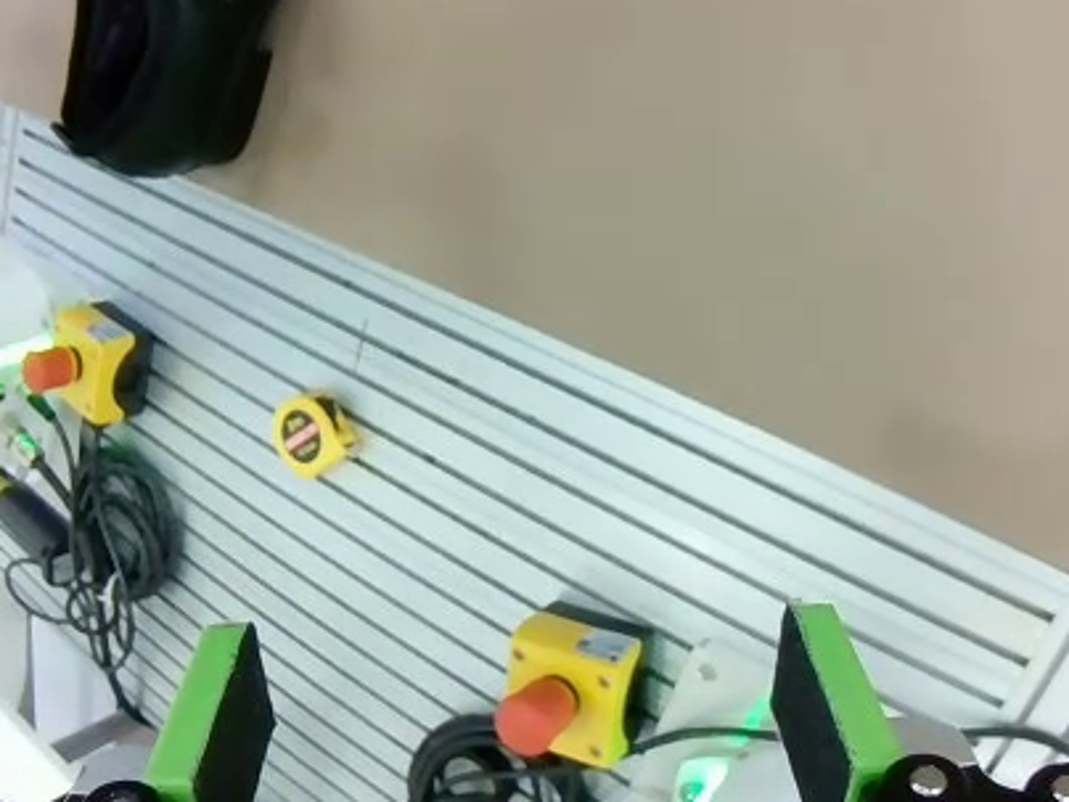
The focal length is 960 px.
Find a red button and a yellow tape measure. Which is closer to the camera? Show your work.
Red button: at (538, 713), depth ≈ 51.8 cm
Yellow tape measure: at (313, 432), depth ≈ 67.7 cm
Depths: 51.8 < 67.7
Closer to the camera: red button
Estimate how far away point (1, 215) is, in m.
0.896
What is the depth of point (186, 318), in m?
0.761
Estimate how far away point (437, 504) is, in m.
0.653
